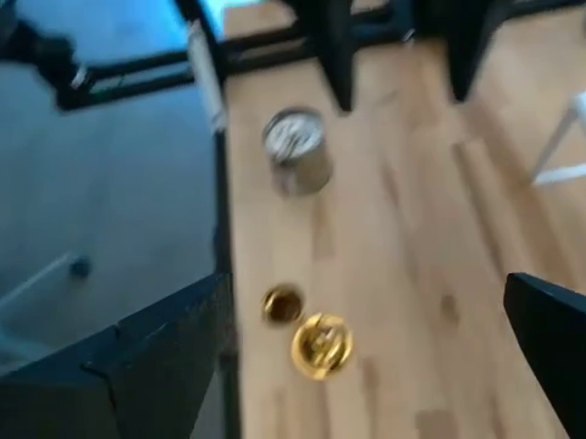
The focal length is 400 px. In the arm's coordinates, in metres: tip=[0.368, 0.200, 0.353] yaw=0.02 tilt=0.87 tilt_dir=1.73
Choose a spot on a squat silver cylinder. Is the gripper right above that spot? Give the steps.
Squat silver cylinder: pixel (294, 133)
Where the gripper would land: (405, 395)
Offset right in the image ≈ -0.109 m
Offset up in the image ≈ 0.290 m
Image right, in the arm's axes = (cos(yaw), sin(yaw)) = (cos(0.02), sin(0.02)) = (1.000, 0.020)
Image up, in the arm's axes = (-sin(yaw), cos(yaw)) = (-0.020, 1.000)
Move = offset right × image right + offset up × image up = -0.109 × (1.000, 0.020) + 0.290 × (-0.020, 1.000) = (-0.115, 0.288) m
New position = tip + move = (0.368, 0.200) + (-0.115, 0.288) = (0.253, 0.488) m
Distance to move = √((-0.115)² + 0.288²) = 0.310 m
Lined up (within 0.02 m)? 0.310 ≥ 0.02, so no
